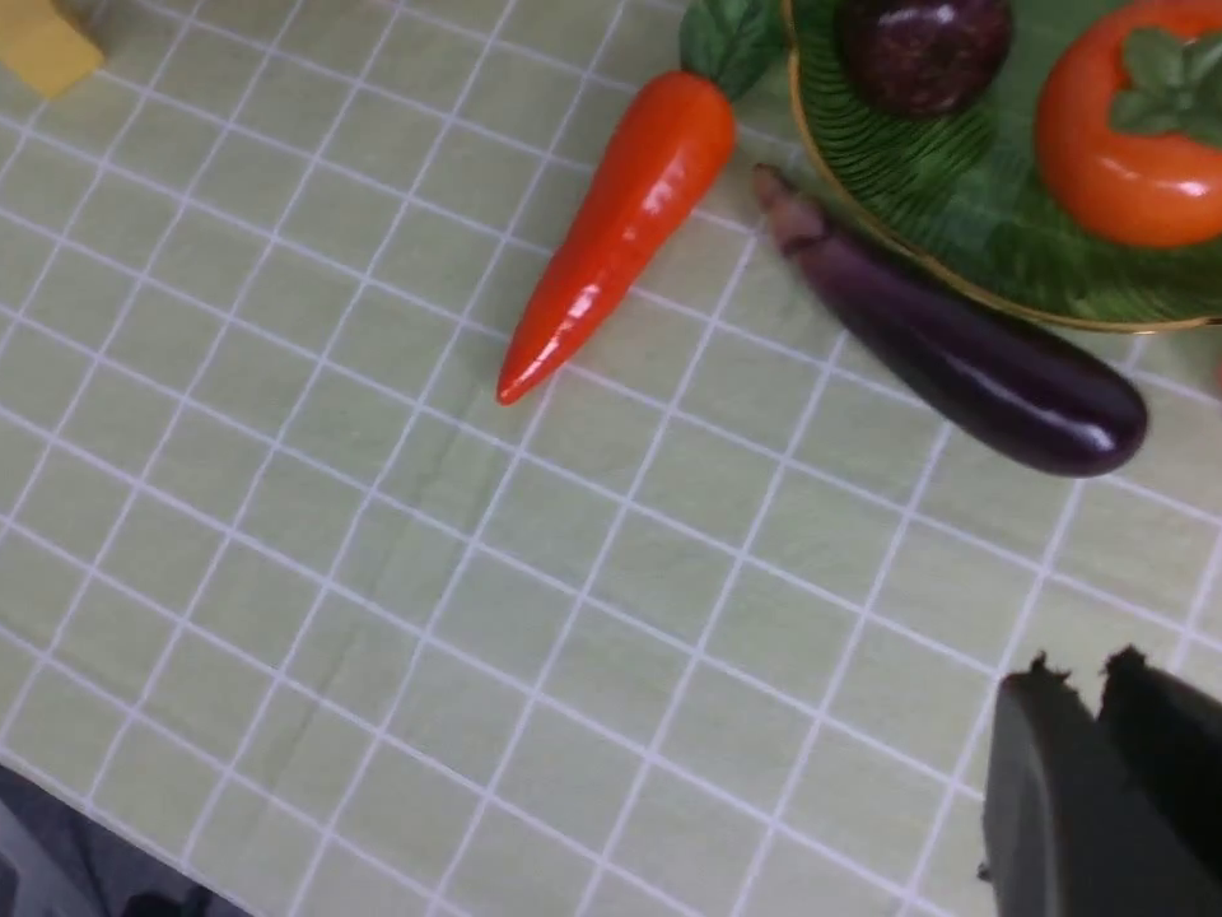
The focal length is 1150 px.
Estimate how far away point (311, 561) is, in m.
0.459
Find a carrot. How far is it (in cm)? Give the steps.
Position in the image: (670, 148)
Edge pixels: (594, 176), (679, 225)
Size in pixels = sqrt((679 - 594)**2 + (225 - 176)**2) = 98 px
True size ~ 3.7 cm
Depth = focal length * true size / size in pixels = 1150 * 3.7 / 98 = 43.4 cm
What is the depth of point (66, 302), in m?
0.514
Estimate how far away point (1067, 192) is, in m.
0.391
